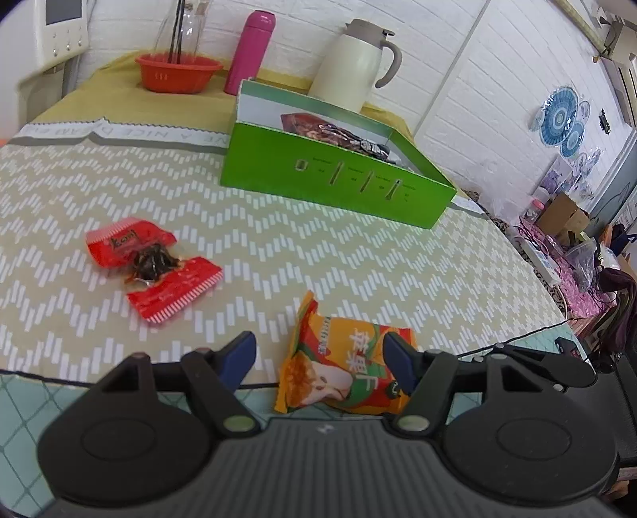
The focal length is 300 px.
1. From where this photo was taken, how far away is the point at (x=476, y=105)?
78.6 centimeters, roughly.
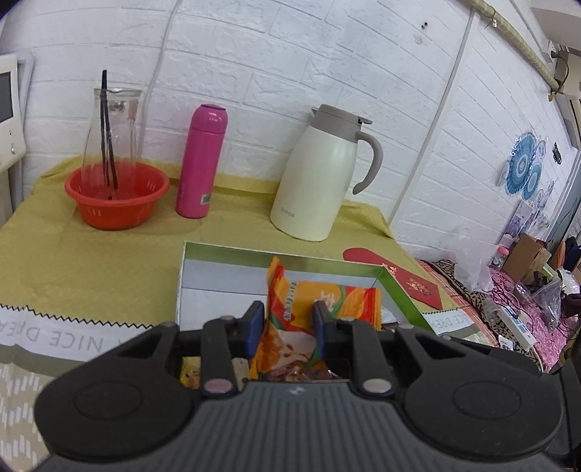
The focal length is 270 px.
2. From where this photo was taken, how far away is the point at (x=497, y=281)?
98.8 centimeters, roughly.
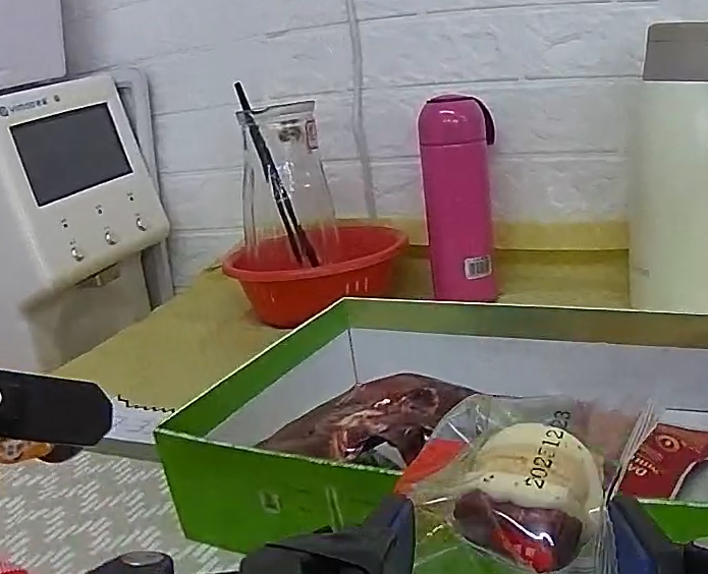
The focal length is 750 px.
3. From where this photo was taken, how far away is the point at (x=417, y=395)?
38.5 centimeters, roughly.
